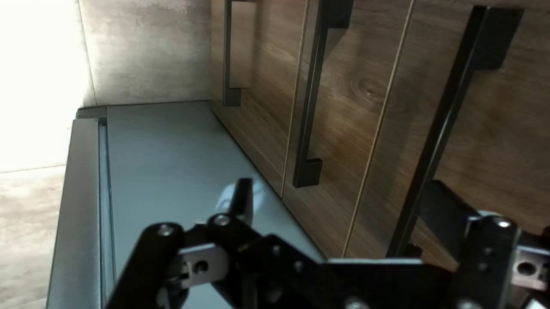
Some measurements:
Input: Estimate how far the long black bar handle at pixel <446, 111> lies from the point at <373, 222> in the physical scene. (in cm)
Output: 15.2
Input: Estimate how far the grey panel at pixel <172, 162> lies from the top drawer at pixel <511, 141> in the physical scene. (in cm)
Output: 51.9
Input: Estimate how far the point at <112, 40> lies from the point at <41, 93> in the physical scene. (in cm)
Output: 19.7
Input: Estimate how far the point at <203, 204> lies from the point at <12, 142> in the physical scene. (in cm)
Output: 56.0
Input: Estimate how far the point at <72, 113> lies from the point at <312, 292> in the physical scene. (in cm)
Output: 85.4
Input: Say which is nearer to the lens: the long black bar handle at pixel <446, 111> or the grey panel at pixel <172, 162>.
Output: long black bar handle
